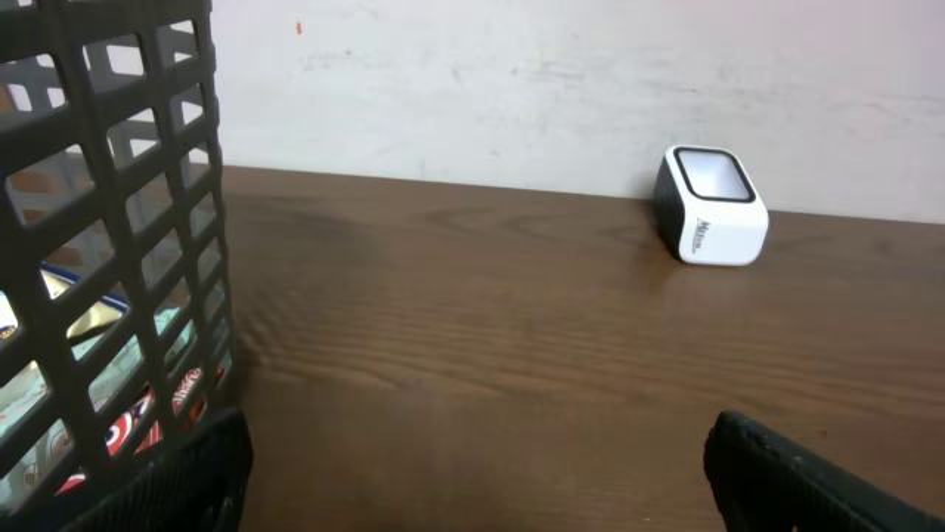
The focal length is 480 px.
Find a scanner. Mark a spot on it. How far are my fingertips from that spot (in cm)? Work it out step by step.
Where the fingertips would meet: pixel (471, 436), depth ≈ 9.5 cm
Scanner: pixel (713, 206), depth ≈ 45.3 cm
Ahead = object depth - fingertip depth = 45.3 - 9.5 = 35.8 cm
Right of the fingertips ≈ 22.6 cm
Down from the fingertips ≈ -9.1 cm
Total distance = √(ahead² + right² + down²) = √(35.8² + 22.6² + (-9.1)²) = 43.3 cm
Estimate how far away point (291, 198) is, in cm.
53.5
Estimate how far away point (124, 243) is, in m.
0.152
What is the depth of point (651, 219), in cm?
56.2
